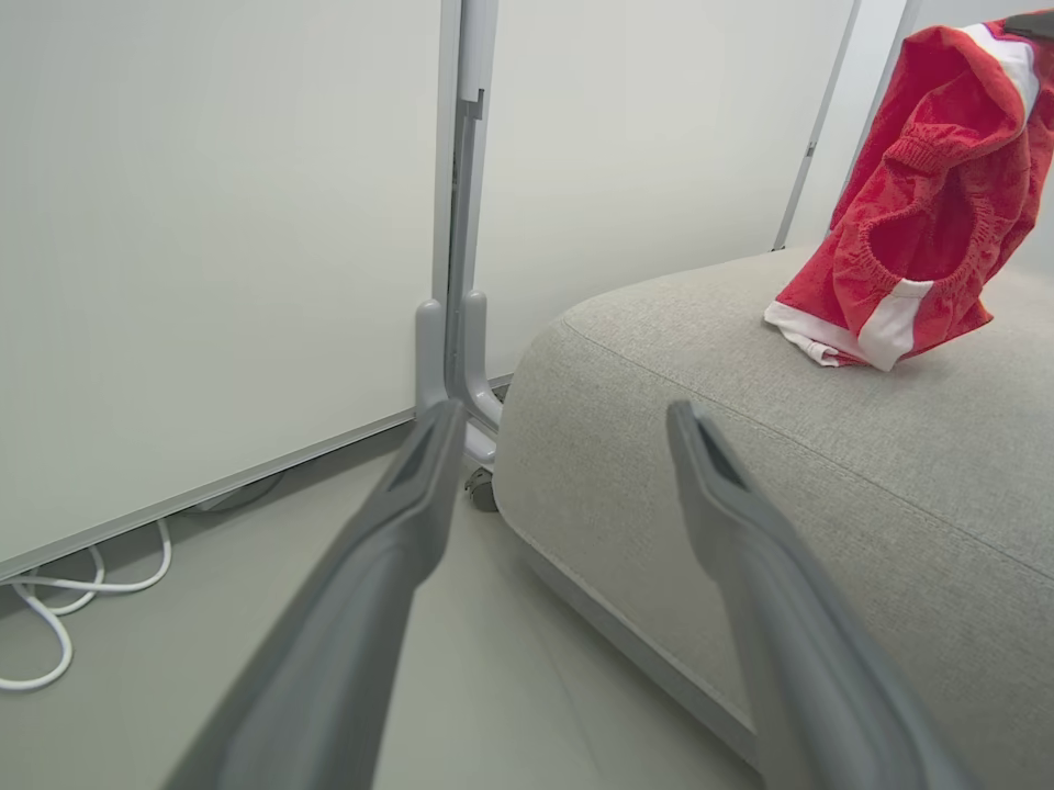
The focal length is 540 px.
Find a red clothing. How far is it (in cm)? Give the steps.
Location: (938, 206)
Opposite edges: (853, 362), (1020, 38)
Size in pixels = sqrt((1020 - 853)^2 + (362 - 38)^2) = 365 px
Actual size: about 23.4 cm
Depth = focal length * actual size / size in pixels = 540 * 23.4 / 365 = 34.6 cm
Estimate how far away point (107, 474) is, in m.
0.495
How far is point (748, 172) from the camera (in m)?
1.190
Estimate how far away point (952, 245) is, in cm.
36.1
